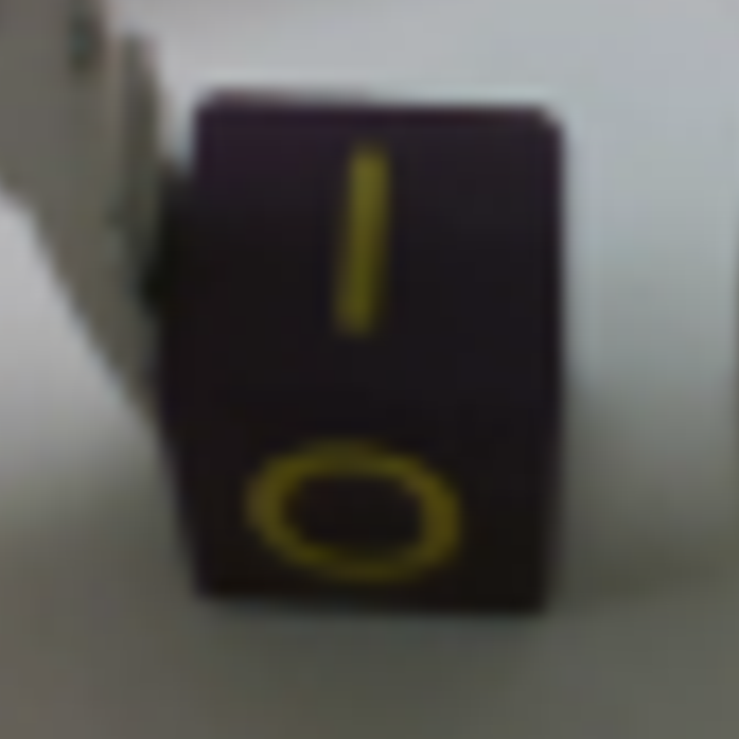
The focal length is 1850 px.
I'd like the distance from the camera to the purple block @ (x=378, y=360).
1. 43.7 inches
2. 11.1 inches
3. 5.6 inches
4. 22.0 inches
3
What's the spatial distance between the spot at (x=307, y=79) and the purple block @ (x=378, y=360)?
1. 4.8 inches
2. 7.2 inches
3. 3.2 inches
3
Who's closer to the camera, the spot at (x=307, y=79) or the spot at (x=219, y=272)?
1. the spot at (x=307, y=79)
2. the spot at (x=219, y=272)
2
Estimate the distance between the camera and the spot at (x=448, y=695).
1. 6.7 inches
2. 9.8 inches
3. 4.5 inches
1
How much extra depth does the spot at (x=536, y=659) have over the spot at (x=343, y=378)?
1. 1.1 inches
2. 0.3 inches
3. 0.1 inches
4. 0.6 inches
1
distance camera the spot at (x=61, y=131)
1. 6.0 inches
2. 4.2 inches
1
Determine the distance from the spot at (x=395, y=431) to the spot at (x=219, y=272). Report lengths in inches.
0.8 inches
